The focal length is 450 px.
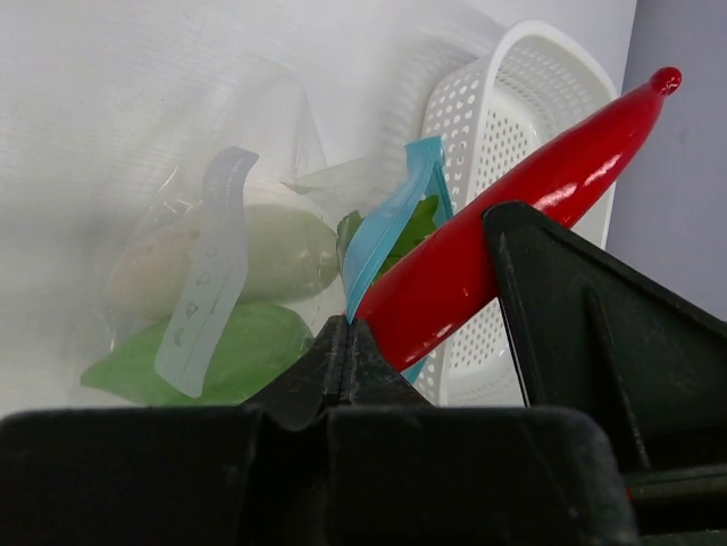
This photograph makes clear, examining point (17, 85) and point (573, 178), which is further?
point (17, 85)

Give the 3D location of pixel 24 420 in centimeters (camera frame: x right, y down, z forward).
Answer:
(-2.7, 1.1, 3.4)

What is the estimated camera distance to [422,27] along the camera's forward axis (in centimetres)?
37.7

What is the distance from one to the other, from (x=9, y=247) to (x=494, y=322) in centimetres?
43.7

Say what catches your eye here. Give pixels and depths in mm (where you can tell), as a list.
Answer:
- white radish [256, 250]: 307 mm
- zipper [386, 222]
- green pod [244, 347]: 307 mm

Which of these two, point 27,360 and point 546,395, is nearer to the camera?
point 546,395

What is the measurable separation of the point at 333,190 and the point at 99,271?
17.0 centimetres

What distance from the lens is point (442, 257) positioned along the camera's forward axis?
133 millimetres

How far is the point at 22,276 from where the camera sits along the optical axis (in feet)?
0.763

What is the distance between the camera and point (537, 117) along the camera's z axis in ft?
1.572

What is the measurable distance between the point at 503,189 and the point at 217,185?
8.23 inches

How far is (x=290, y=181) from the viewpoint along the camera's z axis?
0.321 metres

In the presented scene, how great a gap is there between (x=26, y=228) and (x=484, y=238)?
236mm

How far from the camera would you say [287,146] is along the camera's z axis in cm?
31.6

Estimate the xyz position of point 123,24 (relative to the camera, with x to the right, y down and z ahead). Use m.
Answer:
(-0.134, -0.141, 0.243)

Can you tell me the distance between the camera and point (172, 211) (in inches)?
10.80

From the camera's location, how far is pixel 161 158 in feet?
0.873

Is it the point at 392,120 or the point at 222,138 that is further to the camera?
the point at 392,120
